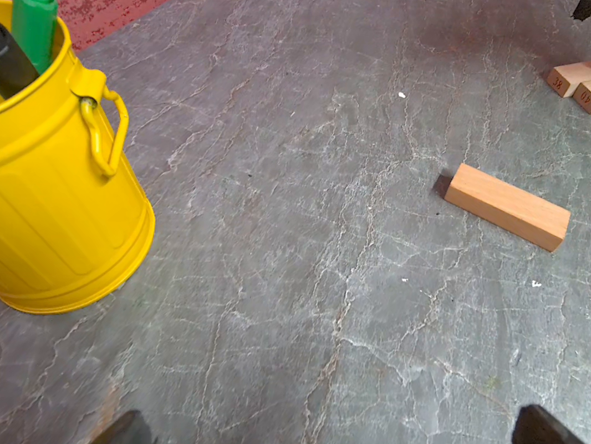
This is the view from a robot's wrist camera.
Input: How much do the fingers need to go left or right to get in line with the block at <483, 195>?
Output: Best guess: 10.1 cm to the right.
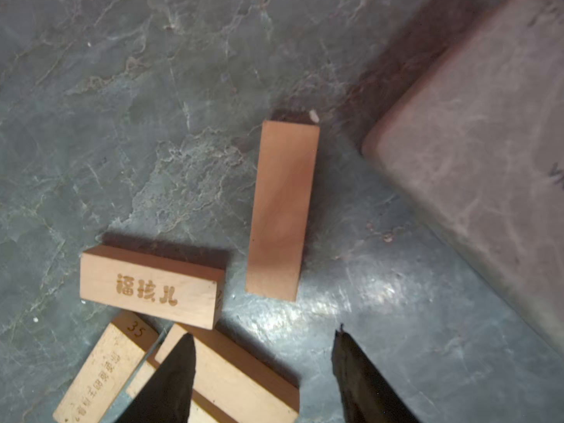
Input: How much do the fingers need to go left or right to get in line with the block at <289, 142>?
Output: Best guess: 1.0 cm to the right.
